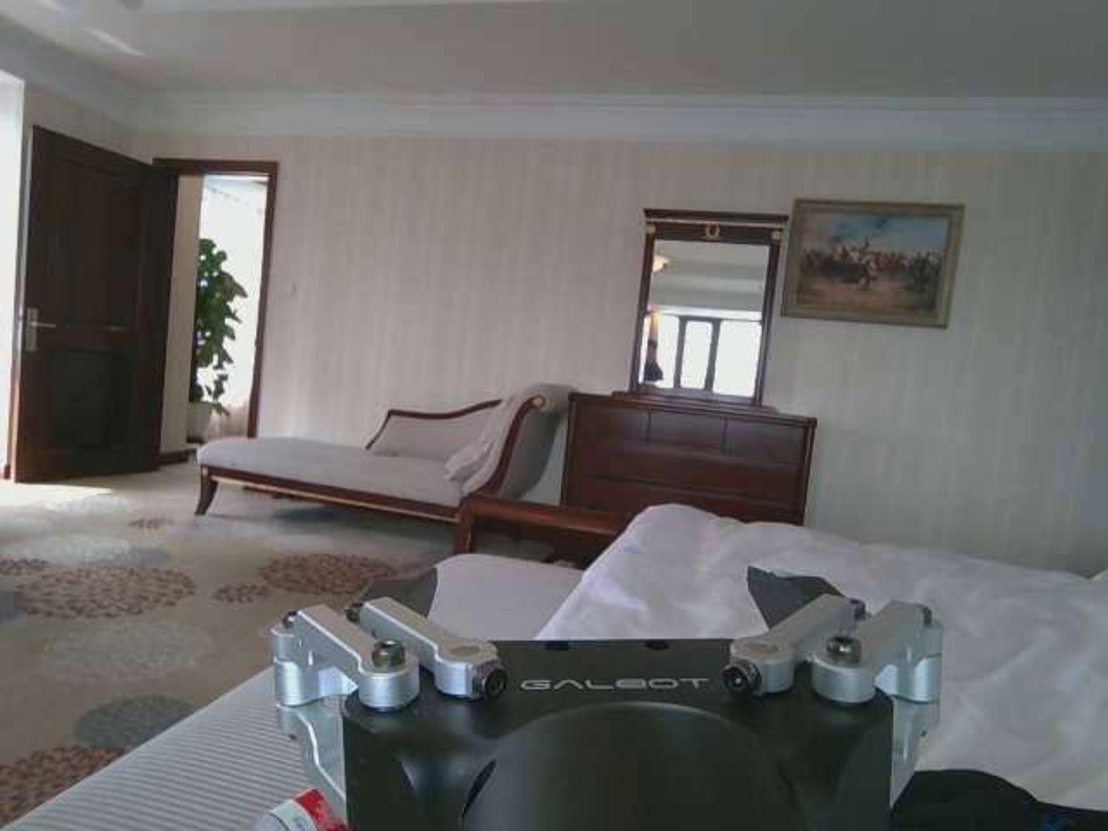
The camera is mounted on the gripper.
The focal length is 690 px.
<question>Which of the dark dresser and the chaise is at the front, depth-wise?
(a) the chaise
(b) the dark dresser</question>
<answer>b</answer>
<question>Let's figure out how wide the framed painting is.
(a) 3.64 m
(b) 0.79 m
(c) 1.69 m</question>
<answer>b</answer>
<question>Roughly how far is the chaise from the framed painting in the actual scene?
(a) 2.74 m
(b) 1.61 m</question>
<answer>a</answer>
<question>Report the depth value at the framed painting.
(a) 3.37 m
(b) 1.81 m</question>
<answer>a</answer>
